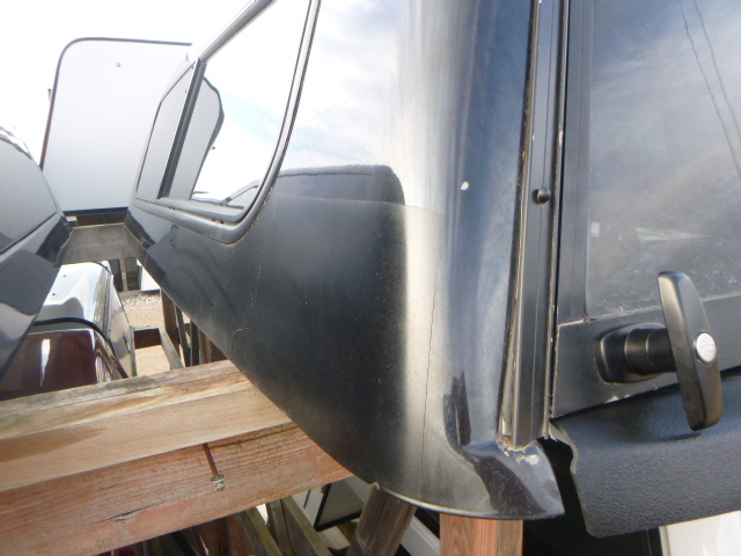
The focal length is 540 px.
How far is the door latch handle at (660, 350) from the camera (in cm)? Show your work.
Edge pixels: (690, 277), (691, 429)
Physical size ≈ 10.9 cm
Apparent size = √((691 - 690)² + (429 - 277)²) = 152 px
Distance = focal length · physical size / apparent size = 540 · 10.9 / 152 = 38.7 cm
